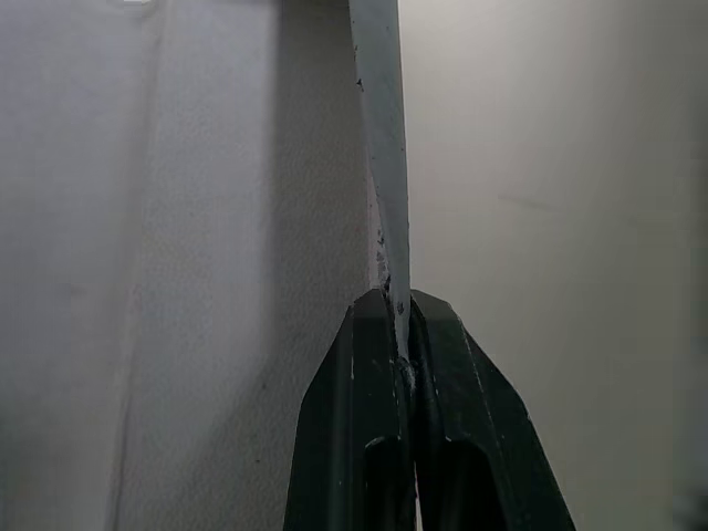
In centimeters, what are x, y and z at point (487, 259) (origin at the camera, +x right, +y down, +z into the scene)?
(4.0, -0.2, 12.9)

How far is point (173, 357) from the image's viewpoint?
0.115 m

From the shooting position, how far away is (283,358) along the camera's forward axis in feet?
0.380

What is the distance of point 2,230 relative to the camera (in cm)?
12.1

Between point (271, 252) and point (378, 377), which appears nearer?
point (378, 377)

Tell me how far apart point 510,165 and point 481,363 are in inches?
3.39

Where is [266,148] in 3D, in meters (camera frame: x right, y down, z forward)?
(-0.026, -0.035, 0.129)

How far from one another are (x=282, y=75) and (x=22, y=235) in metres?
0.088

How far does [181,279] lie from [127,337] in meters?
0.021

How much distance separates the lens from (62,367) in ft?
0.377

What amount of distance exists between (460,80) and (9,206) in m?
0.139

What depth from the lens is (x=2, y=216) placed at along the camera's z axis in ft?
0.398

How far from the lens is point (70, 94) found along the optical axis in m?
0.128

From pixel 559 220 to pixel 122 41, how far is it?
14.4 cm

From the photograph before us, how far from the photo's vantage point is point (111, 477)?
10.8 centimetres

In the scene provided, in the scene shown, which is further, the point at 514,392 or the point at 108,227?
the point at 108,227

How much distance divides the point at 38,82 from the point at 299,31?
0.259ft

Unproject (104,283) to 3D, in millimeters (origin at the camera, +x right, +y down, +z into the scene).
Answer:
(-69, 5, 119)

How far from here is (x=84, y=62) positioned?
5.08 inches

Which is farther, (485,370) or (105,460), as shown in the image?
(105,460)

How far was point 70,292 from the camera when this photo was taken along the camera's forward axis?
119 mm
